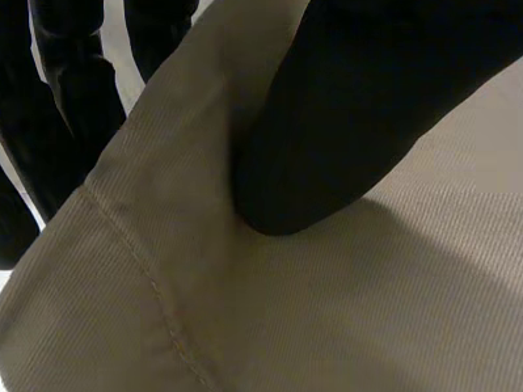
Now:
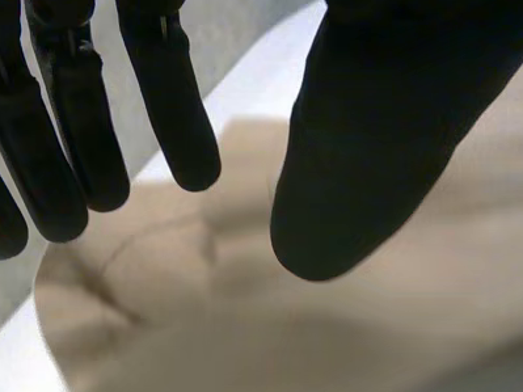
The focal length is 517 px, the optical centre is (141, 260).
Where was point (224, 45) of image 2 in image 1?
out of view
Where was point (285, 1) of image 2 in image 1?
out of view
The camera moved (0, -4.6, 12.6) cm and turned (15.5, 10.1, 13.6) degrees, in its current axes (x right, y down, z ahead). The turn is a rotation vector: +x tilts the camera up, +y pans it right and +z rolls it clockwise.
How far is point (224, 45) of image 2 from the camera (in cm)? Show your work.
Match in image 1: out of view, so can't triangulate
Estimated depth ≈ 79.6 cm
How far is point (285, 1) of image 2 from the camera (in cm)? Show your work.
Match in image 1: out of view, so can't triangulate
Estimated depth ≈ 91.0 cm
